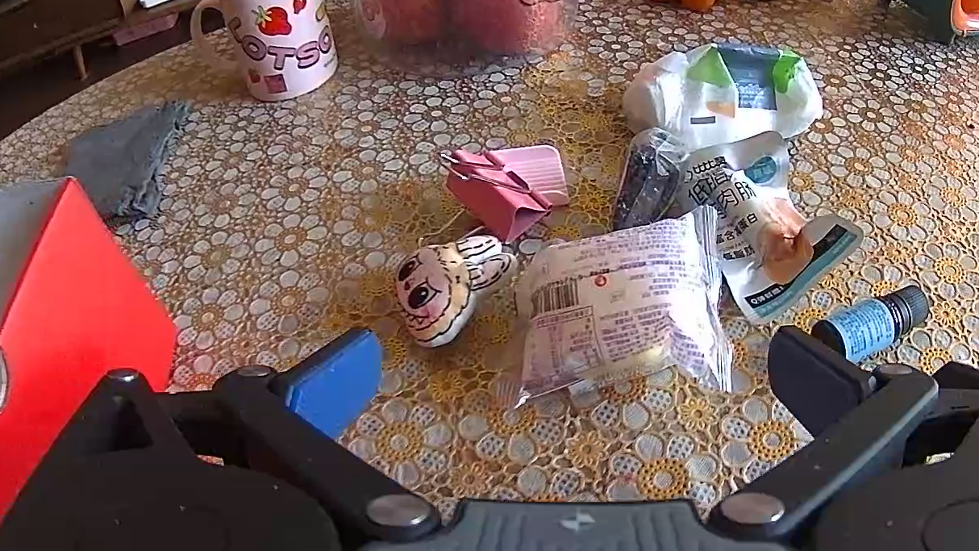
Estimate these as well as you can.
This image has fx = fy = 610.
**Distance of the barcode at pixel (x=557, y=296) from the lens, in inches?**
about 9.3 in

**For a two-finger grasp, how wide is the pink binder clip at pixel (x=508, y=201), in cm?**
about 6.1 cm

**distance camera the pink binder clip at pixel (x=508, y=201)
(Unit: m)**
about 0.290 m

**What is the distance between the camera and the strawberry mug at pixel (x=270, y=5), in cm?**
about 36.6 cm

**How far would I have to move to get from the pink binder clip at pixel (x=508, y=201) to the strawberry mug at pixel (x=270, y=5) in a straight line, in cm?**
about 23.5 cm

